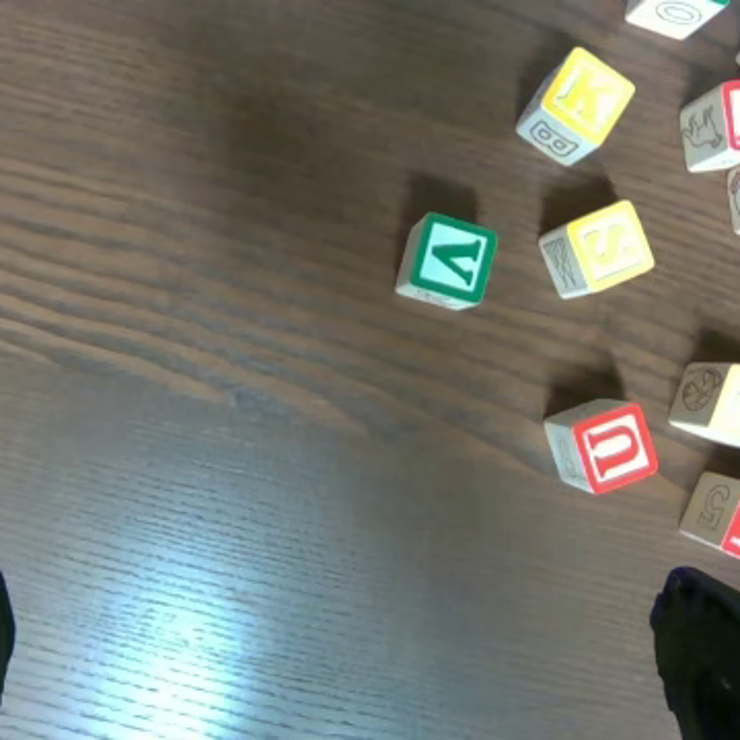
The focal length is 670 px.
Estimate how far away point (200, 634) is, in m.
0.286
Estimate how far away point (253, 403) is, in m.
0.287
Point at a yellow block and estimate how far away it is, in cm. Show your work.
Pixel: (590, 93)
Opposite edges: (555, 74), (618, 116)
Size in the image = sqrt((618 - 555)^2 + (116 - 74)^2) = 76 px
Real size ≈ 3.1 cm
Depth = focal length * real size / size in the image = 670 * 3.1 / 76 = 27.3 cm
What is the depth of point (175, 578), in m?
0.285
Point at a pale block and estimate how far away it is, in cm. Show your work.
Pixel: (449, 257)
Opposite edges: (406, 251), (490, 274)
Size in the image = sqrt((490 - 406)^2 + (274 - 251)^2) = 87 px
Real size ≈ 3.4 cm
Depth = focal length * real size / size in the image = 670 * 3.4 / 87 = 26.2 cm
